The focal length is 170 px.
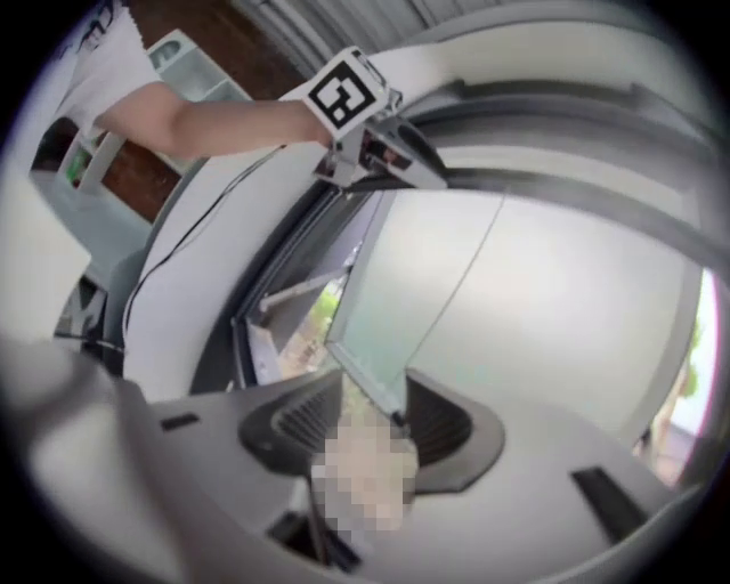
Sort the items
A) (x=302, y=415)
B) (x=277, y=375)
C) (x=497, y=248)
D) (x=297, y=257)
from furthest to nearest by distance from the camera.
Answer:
(x=297, y=257) → (x=277, y=375) → (x=497, y=248) → (x=302, y=415)

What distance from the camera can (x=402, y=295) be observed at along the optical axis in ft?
1.509

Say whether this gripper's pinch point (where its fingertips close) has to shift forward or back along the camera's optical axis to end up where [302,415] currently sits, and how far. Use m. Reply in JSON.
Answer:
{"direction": "back", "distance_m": 0.041}

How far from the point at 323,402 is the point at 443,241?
0.419 metres

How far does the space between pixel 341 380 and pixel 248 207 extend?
0.468 metres

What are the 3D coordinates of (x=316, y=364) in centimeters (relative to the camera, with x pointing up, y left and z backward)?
(-97.3, 65.7, -199.6)

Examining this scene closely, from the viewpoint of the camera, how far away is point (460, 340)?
333 millimetres

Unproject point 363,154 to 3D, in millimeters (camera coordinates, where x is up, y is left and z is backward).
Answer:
(192, 8, -214)

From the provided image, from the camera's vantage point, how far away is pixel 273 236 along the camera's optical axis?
0.417 meters

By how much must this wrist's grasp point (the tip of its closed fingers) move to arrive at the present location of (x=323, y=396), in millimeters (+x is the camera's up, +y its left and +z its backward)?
(-6, 18, 25)

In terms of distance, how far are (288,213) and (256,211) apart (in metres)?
0.086

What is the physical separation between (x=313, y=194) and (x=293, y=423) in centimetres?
49.5

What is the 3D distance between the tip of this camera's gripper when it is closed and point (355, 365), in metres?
0.459

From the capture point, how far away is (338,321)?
588 mm

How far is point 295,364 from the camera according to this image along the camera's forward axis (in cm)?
191.0

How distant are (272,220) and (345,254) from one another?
252 mm

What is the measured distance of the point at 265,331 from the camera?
18.72 inches

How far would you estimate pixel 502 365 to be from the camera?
0.265 meters

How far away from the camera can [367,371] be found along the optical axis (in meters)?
0.493

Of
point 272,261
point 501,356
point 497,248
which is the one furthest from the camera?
point 272,261

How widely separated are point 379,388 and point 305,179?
625 mm

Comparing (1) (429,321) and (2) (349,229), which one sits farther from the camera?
(2) (349,229)

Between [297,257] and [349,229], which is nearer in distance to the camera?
[297,257]

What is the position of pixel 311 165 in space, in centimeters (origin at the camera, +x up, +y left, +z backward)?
(34.3, 16.2, -41.7)

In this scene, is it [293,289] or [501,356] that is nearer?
[501,356]

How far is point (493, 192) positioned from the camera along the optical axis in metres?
0.165

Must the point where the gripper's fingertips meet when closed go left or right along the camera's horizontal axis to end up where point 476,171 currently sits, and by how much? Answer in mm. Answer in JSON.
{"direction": "right", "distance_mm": 142}
